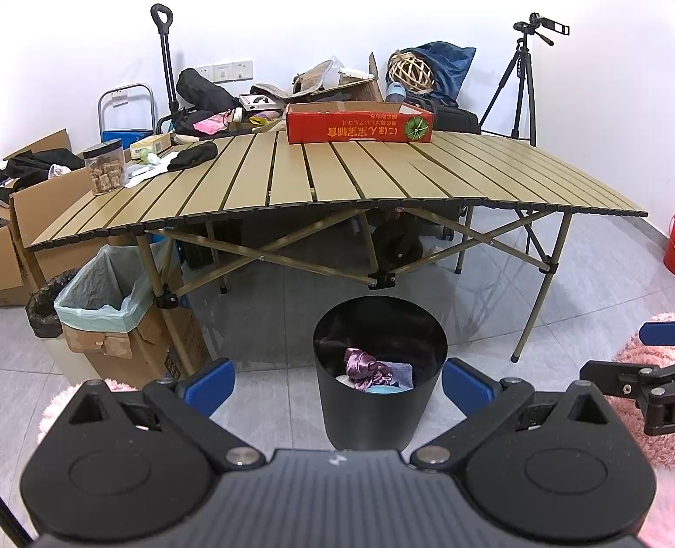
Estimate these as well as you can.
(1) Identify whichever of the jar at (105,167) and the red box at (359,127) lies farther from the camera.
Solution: red box
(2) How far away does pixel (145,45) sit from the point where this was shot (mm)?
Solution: 996
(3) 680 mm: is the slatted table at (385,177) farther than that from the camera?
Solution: no
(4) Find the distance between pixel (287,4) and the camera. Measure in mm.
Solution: 1032
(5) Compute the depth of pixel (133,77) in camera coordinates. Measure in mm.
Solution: 1070
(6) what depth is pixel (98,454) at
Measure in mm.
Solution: 47
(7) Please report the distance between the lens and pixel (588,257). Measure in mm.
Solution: 1247
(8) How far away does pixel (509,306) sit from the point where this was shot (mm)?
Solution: 984
